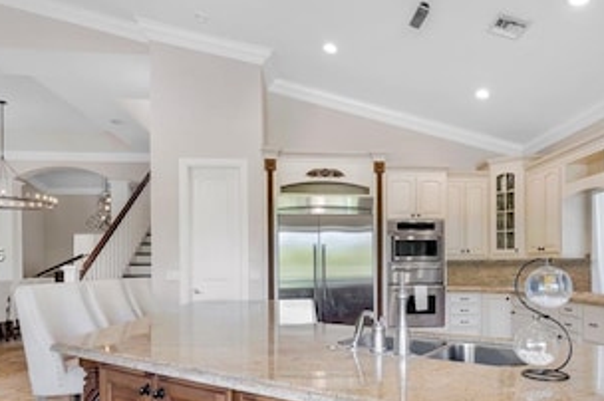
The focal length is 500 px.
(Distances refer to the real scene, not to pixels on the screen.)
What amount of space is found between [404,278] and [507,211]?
1.40 meters

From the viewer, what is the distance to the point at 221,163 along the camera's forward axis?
522 centimetres

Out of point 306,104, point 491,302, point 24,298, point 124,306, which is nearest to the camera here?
point 24,298

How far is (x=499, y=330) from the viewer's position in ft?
16.8

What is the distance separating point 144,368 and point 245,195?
3.71 meters

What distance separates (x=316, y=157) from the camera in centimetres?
553

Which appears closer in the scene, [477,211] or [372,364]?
[372,364]

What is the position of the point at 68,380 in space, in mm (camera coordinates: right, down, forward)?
(-986, 801, 2294)

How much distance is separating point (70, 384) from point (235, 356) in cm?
119

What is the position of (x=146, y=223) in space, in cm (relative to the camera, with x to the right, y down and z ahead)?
(-205, 38, 733)

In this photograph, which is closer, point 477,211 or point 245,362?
point 245,362

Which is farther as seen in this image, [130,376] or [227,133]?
[227,133]

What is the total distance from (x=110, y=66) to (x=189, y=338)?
4.70m

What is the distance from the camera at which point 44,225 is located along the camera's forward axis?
12.6 meters

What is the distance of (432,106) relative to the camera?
5.43 metres

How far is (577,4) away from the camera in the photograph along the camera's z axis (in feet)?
10.0

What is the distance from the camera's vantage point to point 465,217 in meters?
5.51

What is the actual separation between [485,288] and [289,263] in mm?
2174

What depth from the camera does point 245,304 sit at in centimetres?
361

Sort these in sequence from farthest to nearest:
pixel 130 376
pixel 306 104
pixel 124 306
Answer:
1. pixel 306 104
2. pixel 124 306
3. pixel 130 376

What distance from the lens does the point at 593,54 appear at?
3.50m

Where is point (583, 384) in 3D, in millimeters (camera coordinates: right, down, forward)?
(638, 417, 997)

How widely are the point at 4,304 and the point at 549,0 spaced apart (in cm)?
826
